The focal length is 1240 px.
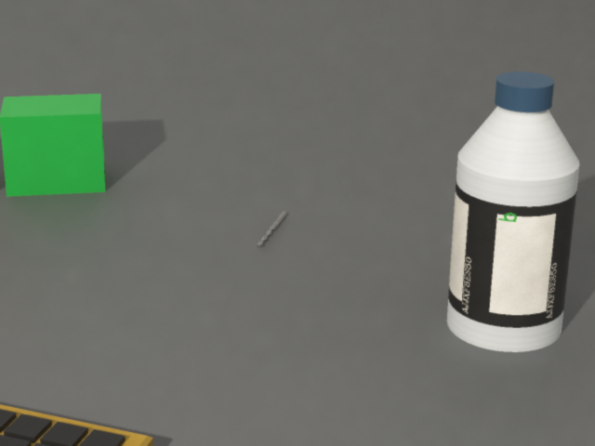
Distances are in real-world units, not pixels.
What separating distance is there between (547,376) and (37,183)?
1.310 feet

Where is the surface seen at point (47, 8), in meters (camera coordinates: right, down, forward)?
(-0.277, -0.238, 1.378)

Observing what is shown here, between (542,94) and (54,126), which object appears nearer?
(542,94)

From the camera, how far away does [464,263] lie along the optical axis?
674mm

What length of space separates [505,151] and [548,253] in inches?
2.40

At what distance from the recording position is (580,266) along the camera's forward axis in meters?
0.780

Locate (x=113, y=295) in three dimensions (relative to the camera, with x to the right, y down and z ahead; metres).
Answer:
(-0.109, 0.043, 0.735)

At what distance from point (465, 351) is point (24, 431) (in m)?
0.244

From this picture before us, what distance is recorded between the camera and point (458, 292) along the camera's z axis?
2.245 ft

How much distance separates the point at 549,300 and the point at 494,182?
7.7 centimetres

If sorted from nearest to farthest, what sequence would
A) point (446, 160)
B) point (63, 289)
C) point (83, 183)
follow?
1. point (63, 289)
2. point (83, 183)
3. point (446, 160)

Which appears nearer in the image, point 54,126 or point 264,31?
point 54,126

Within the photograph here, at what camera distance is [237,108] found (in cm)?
106.3

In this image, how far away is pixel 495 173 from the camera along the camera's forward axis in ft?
2.110

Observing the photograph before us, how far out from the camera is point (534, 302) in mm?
668

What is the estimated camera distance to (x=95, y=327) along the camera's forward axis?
27.51 inches

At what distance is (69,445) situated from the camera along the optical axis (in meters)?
0.560

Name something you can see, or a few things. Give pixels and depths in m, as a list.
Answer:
- bottle (513, 222): 0.648 m
